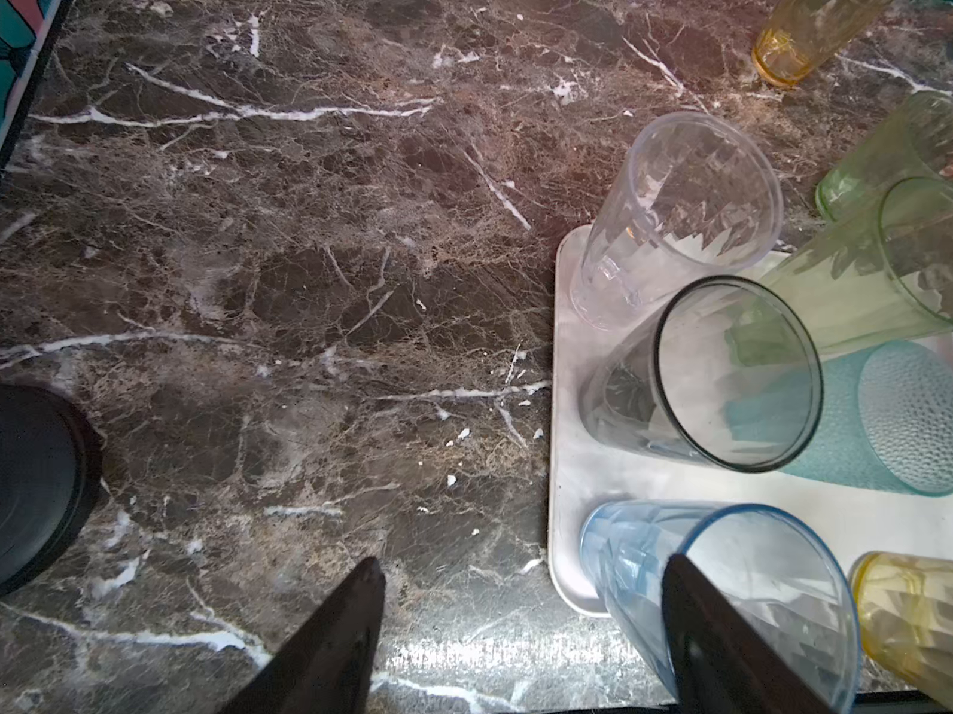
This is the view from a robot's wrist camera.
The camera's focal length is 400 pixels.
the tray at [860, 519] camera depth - 32.8 cm
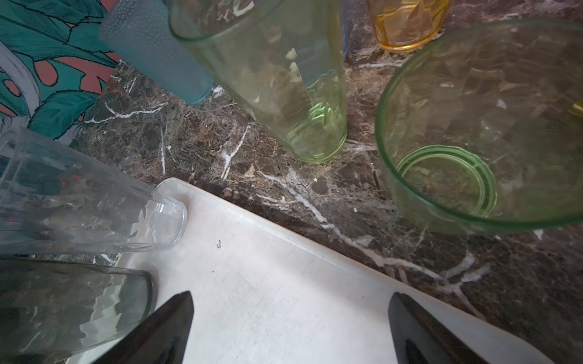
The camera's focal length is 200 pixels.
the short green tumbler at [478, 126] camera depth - 12.9 cm
